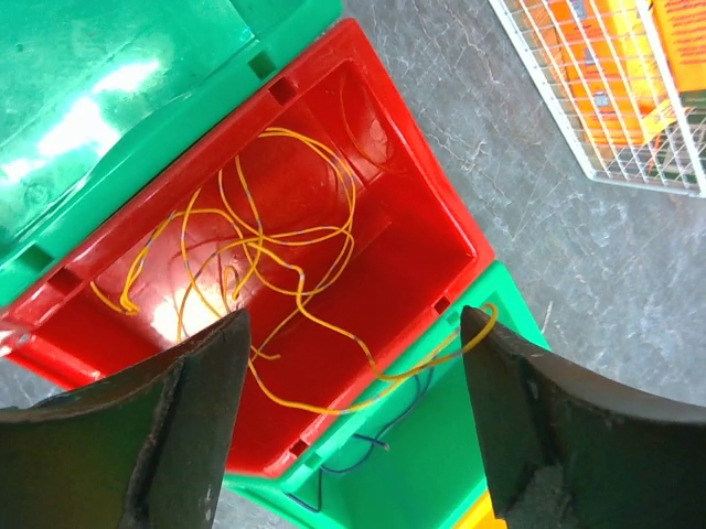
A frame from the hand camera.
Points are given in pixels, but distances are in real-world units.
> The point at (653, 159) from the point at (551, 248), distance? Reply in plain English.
I'd say 9.0 centimetres.
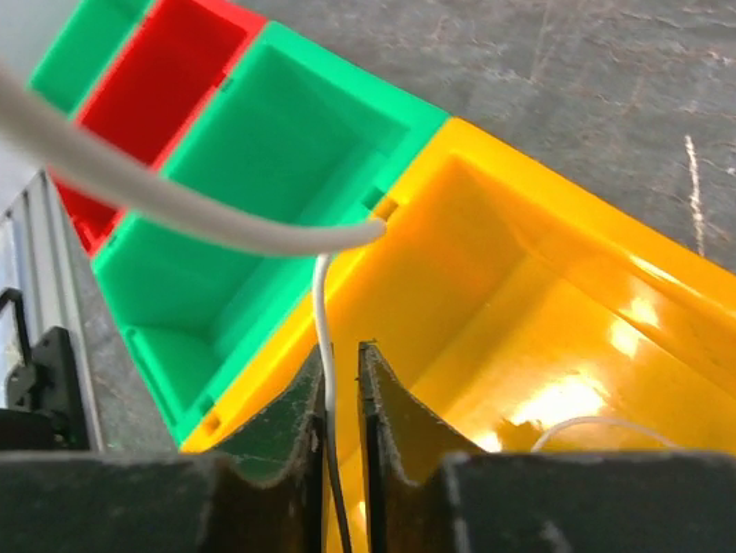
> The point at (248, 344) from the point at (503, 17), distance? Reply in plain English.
I'd say 20.9 centimetres.
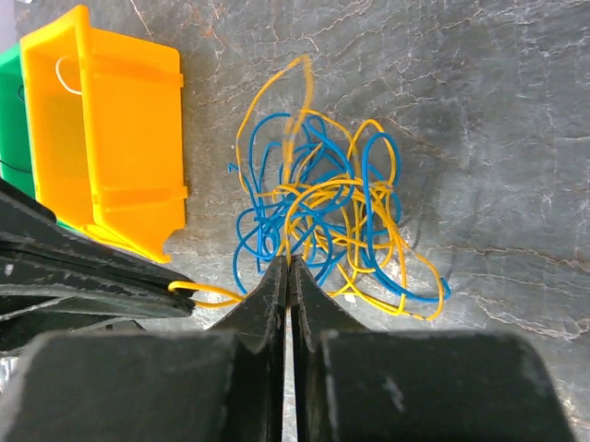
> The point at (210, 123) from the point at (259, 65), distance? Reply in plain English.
I'd say 6.3 centimetres.
